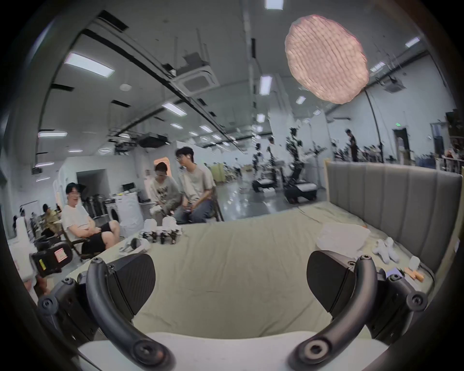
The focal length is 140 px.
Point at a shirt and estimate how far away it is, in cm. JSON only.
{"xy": [195, 182], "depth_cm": 166.6}
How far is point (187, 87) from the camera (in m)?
2.933
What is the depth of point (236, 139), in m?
7.605
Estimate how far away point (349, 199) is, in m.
0.727
